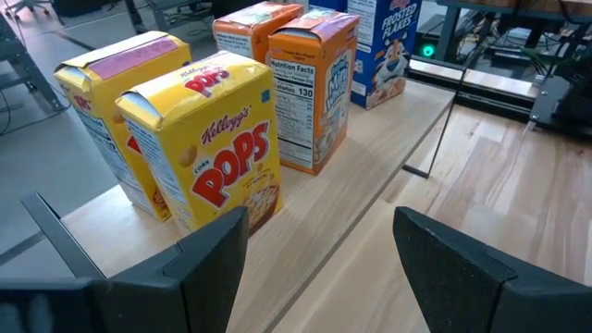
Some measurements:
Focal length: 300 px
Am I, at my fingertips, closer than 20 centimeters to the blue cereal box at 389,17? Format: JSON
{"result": false}
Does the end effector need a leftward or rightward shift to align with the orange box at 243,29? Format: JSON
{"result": "left"}
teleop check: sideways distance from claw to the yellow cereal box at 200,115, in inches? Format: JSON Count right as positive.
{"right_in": -2.2}
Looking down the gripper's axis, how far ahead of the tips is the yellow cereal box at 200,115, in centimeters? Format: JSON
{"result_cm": 4.7}
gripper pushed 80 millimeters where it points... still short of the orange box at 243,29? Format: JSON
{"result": true}
